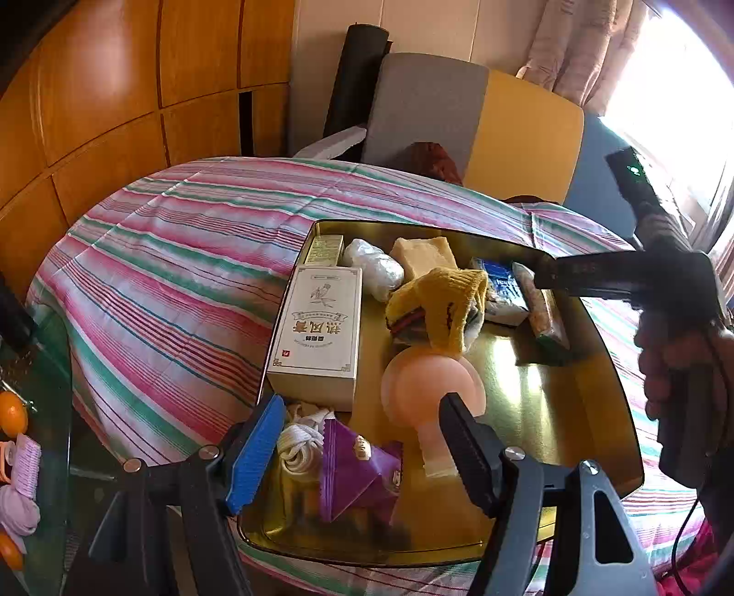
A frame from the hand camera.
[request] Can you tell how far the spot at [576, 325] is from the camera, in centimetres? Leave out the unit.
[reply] 22.3
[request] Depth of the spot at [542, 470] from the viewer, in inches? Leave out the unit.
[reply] 2.4
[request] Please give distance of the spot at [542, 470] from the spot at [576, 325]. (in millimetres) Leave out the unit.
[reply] 234
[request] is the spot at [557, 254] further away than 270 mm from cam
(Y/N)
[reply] Y
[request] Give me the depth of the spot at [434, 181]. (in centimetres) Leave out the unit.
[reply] 47.0
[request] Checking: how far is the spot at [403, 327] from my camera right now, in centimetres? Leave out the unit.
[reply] 19.9
